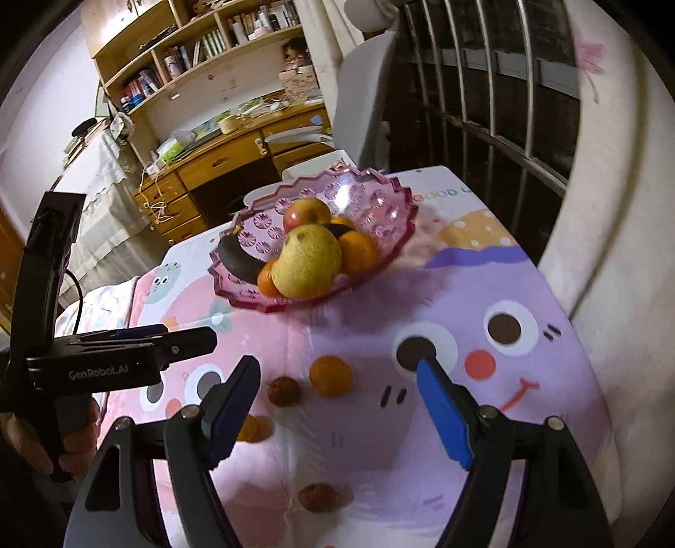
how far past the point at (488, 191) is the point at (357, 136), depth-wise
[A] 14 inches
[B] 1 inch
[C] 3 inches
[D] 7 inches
[C] 3 inches
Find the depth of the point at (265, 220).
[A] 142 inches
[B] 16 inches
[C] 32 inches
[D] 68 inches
[B] 16 inches
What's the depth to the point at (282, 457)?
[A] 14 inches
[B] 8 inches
[B] 8 inches
